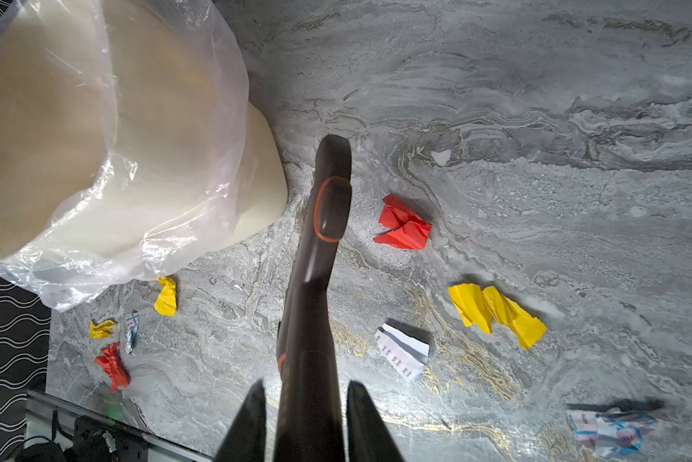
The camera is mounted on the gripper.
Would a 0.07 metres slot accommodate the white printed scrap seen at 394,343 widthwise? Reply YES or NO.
YES

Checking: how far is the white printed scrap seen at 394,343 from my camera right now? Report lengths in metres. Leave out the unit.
0.359

